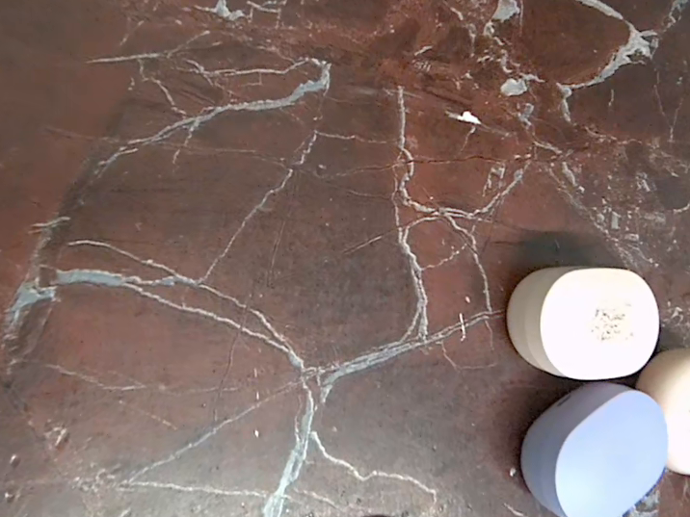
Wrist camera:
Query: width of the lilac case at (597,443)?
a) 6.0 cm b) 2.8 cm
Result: a
